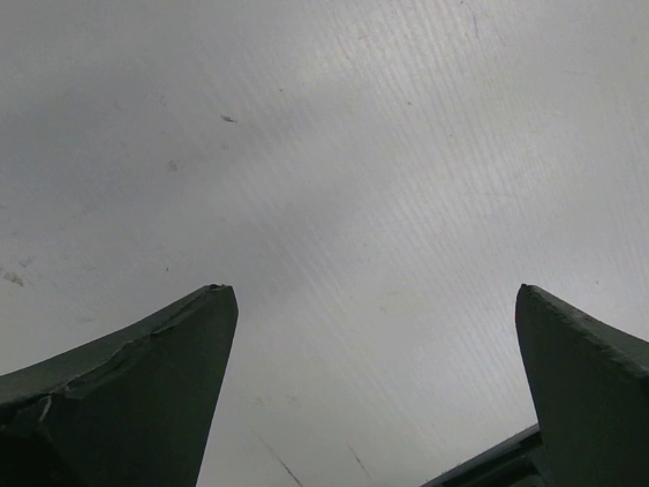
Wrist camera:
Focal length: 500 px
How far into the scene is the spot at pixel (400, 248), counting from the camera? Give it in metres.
0.277 m

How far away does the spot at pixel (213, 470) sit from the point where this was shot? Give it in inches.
12.7 in

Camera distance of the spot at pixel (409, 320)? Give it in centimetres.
29.4 cm

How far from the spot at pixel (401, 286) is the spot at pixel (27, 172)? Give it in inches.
7.7 in

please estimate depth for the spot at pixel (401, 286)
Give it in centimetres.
28.6 cm

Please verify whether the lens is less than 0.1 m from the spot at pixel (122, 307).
No

